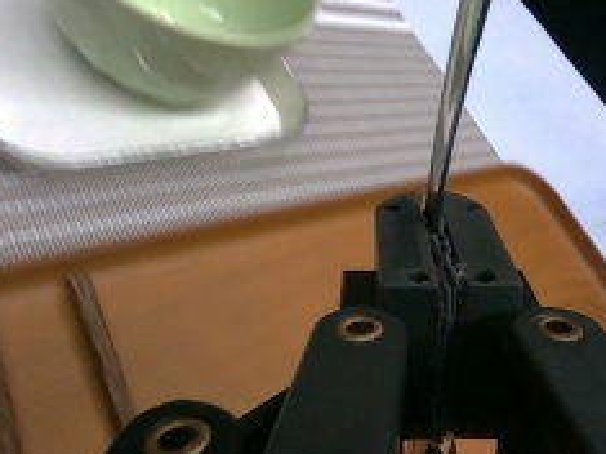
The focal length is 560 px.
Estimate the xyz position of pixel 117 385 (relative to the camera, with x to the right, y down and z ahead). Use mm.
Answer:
(-60, 52, 194)

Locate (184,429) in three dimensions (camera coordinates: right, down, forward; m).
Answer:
(-0.012, 0.021, 0.060)

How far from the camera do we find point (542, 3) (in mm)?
1241

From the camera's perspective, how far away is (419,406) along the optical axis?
8.0cm

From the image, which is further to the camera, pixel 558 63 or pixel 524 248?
pixel 558 63

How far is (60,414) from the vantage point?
0.184m

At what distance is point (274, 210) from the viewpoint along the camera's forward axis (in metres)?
0.254

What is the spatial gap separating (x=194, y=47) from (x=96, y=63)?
0.054 meters

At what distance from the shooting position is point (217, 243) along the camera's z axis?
0.790 ft

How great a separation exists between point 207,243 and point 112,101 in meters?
0.082

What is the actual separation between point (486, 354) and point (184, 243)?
17.1 centimetres

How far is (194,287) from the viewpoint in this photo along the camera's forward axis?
227mm

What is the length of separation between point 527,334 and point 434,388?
0.058 ft

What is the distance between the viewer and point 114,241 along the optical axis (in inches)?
8.45

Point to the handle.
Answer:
[460,55]

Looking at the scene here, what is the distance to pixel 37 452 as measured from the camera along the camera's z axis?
0.577ft

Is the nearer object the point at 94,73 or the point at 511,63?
the point at 94,73

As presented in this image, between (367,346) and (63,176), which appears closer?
(367,346)
